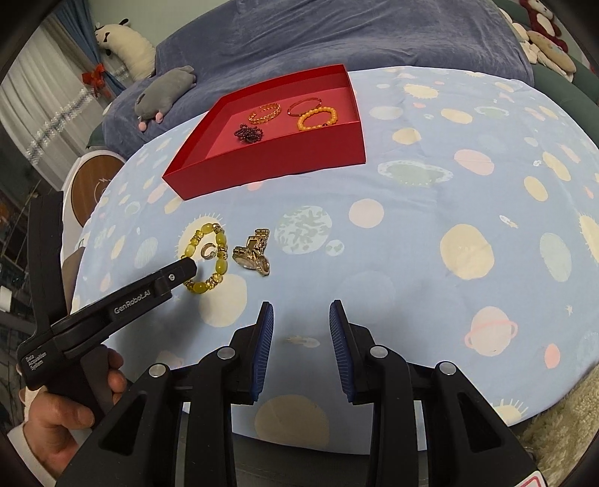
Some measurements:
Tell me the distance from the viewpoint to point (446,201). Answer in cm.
about 16.7 centimetres
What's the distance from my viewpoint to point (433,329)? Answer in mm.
about 126 millimetres
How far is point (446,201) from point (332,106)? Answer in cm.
about 23.3 centimetres
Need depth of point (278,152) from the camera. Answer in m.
about 0.211 metres
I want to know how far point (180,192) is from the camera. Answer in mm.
about 268 millimetres
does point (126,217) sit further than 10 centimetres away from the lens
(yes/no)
yes
